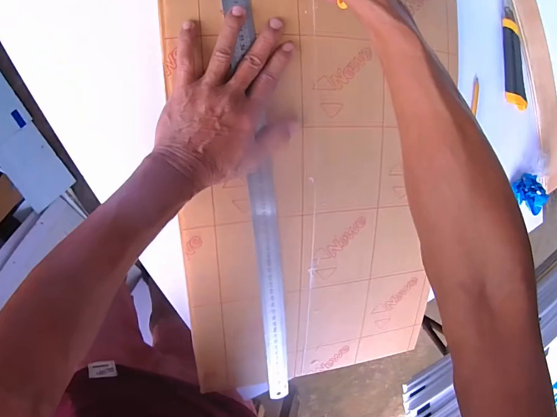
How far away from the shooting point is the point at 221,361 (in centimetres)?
47.5

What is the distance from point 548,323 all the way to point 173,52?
0.786m

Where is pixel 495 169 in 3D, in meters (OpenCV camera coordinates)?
(0.146, -0.032, 0.229)

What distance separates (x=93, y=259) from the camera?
0.808 ft

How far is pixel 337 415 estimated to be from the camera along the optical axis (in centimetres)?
175.0

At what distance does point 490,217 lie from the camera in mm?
225

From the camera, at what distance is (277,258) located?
443 millimetres

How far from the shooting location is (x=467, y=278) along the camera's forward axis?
232mm

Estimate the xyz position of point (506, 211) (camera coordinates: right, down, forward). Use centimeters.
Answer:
(15.1, -0.4, 22.2)

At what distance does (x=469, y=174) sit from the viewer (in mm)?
233

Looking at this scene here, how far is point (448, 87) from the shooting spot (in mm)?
252

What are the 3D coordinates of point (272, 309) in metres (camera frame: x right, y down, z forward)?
(-0.006, 0.123, 0.462)

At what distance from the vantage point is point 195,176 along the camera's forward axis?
33.4 cm
